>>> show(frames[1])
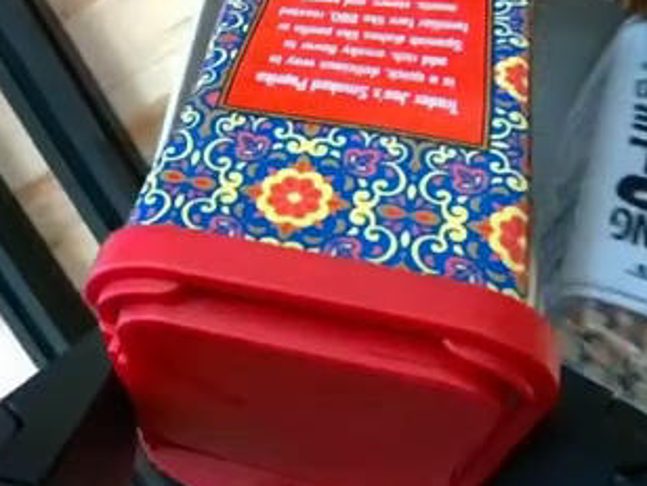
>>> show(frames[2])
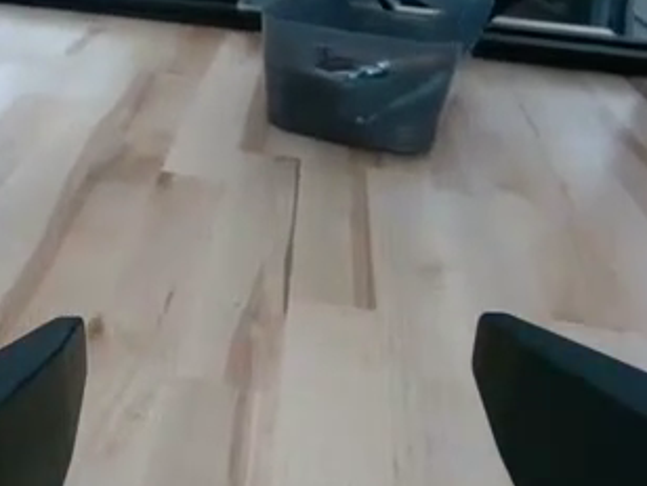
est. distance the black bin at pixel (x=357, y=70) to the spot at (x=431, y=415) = 0.255 metres
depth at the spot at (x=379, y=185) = 0.447 metres
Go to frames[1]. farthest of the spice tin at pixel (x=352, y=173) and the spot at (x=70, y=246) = the spot at (x=70, y=246)
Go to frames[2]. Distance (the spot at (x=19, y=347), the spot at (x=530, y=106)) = 0.582 metres
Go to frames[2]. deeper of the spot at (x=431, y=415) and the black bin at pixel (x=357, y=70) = the black bin at pixel (x=357, y=70)
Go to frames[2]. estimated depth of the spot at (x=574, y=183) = 0.491 metres
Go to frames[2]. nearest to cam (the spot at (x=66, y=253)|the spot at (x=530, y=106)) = the spot at (x=66, y=253)
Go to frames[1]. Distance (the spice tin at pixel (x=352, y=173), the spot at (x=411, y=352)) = 0.020 metres
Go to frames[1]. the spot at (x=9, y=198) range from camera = 0.233 metres
